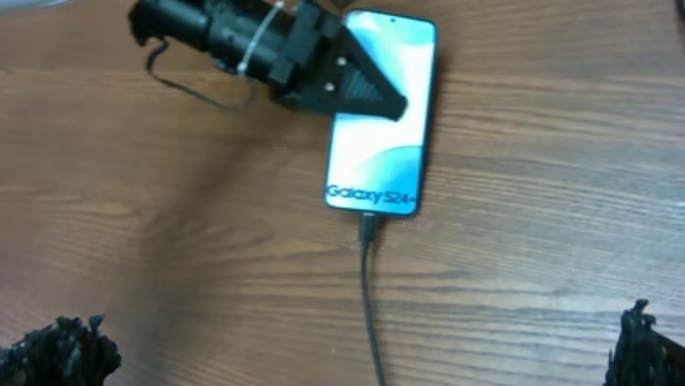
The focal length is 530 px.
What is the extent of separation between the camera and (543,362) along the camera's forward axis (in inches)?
14.21

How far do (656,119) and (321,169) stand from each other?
0.273 meters

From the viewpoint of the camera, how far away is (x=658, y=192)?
13.91 inches

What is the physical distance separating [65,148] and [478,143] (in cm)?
51.9

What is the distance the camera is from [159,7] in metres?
0.371

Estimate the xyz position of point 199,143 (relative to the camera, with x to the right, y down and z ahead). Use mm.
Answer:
(-151, -53, 560)

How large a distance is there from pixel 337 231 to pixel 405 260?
0.068 m

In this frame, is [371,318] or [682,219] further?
[371,318]

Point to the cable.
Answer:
(365, 297)

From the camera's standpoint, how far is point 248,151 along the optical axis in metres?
0.526

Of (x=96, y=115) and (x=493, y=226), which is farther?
(x=96, y=115)

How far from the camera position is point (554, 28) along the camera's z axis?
41.5 cm

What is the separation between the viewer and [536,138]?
400 millimetres

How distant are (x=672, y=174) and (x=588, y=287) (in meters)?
0.097

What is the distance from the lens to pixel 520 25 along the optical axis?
0.430m

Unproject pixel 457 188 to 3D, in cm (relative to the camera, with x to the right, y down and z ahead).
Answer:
(9.2, -0.4, 41.8)

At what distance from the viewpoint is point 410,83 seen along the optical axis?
0.399 m

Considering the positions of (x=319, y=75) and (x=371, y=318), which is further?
(x=371, y=318)
